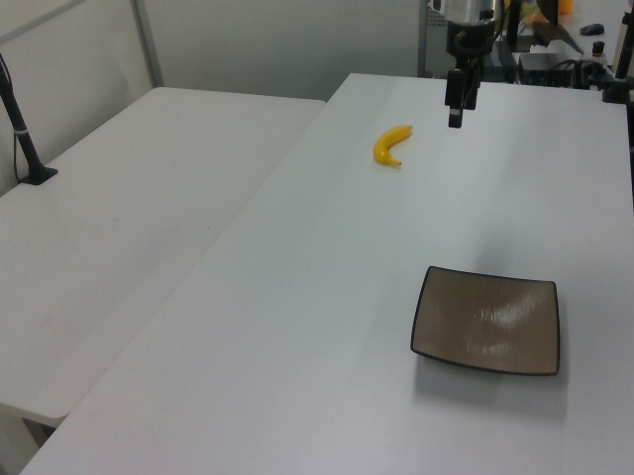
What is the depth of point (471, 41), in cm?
96.5
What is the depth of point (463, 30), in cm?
96.5
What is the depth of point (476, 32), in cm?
95.7
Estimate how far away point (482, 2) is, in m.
0.927
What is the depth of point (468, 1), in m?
0.930
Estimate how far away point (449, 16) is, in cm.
96.5
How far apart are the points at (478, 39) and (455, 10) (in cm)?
6.0
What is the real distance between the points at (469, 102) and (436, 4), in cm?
18.4
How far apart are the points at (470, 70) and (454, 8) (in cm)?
10.6
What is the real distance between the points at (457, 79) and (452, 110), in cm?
5.9
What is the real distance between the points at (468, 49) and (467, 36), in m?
0.022
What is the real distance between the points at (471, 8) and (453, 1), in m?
0.032
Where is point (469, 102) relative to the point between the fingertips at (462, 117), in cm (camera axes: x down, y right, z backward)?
-3.2, 1.9, -2.6
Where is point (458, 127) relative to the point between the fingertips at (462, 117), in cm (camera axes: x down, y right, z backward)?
2.5, -1.6, 4.0
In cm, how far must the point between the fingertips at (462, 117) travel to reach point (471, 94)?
5.2
